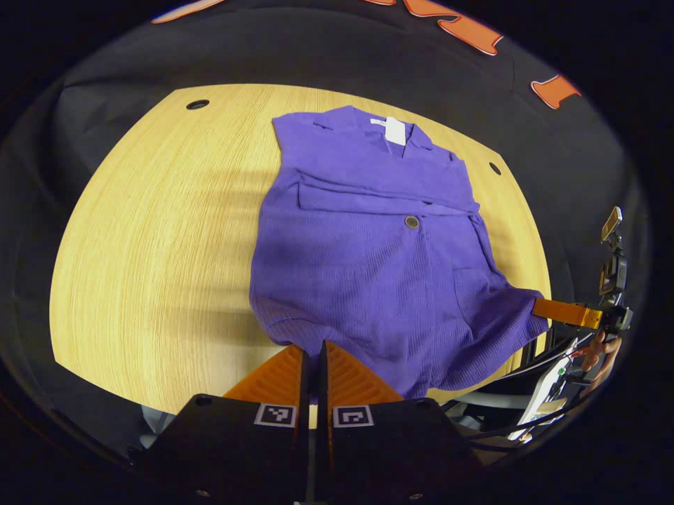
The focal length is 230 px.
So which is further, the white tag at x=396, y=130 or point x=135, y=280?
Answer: In terms of distance to the camera, between the white tag at x=396, y=130 and point x=135, y=280 the larger belongs to the white tag at x=396, y=130.
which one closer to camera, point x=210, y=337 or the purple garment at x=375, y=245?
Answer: Between point x=210, y=337 and the purple garment at x=375, y=245, the one more in the foreground is point x=210, y=337.
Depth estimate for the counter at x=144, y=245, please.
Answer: Relative to the camera, the counter at x=144, y=245 sits at a depth of 221 millimetres.
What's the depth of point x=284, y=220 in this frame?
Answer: The estimated depth of point x=284, y=220 from the camera is 285 millimetres.
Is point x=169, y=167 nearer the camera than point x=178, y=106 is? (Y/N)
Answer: Y
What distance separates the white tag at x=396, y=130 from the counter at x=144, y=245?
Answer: Between the white tag at x=396, y=130 and the counter at x=144, y=245, the distance is 552 millimetres.
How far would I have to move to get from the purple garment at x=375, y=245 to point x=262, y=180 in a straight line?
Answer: The segment joining the purple garment at x=375, y=245 and point x=262, y=180 has a length of 197 millimetres.
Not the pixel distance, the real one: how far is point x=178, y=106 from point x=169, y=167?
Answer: The distance of point x=178, y=106 from point x=169, y=167 is about 276 millimetres.
